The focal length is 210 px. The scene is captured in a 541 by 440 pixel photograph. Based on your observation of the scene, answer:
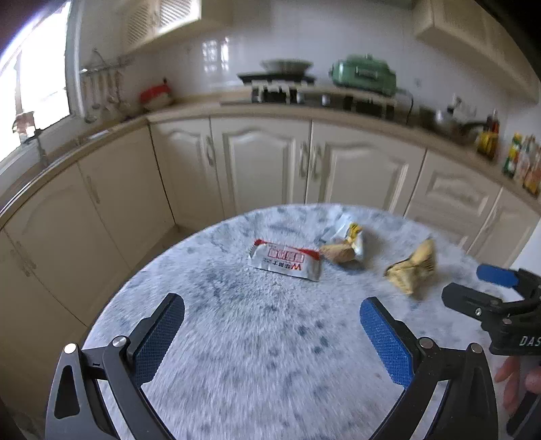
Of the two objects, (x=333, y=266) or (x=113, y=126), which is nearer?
(x=333, y=266)

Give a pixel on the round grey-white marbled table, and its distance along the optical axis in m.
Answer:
[256, 365], 0.160 m

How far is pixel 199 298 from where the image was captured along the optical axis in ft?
0.69

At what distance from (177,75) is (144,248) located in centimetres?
126.9

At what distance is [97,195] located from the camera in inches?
28.19

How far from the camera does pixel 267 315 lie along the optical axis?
199 millimetres

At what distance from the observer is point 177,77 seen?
116.1 cm

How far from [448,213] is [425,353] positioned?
912 millimetres

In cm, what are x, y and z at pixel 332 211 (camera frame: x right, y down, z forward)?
(9.7, -3.7, 32.7)

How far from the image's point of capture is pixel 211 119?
2.535 feet

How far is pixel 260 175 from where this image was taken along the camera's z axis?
2.889 ft

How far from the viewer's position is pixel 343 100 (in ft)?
2.52

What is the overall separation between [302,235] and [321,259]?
49 mm

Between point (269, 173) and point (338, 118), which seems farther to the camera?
point (269, 173)

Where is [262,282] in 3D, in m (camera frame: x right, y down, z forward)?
(-0.009, 0.051, 0.230)

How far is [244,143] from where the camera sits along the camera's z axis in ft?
2.64

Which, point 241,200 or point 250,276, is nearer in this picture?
point 250,276

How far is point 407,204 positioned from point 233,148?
0.74 metres
